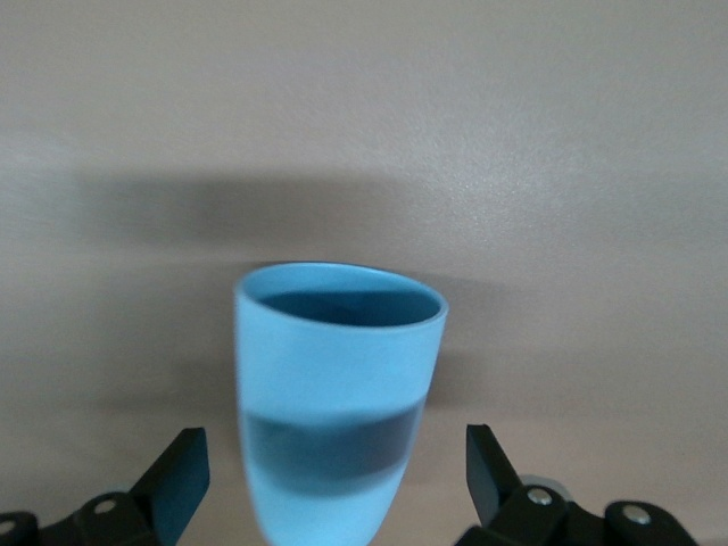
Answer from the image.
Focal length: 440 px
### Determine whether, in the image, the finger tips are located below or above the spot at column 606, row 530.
Above

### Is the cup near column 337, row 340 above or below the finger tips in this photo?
Above

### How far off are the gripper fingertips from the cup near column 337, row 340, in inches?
Around 1.8 in

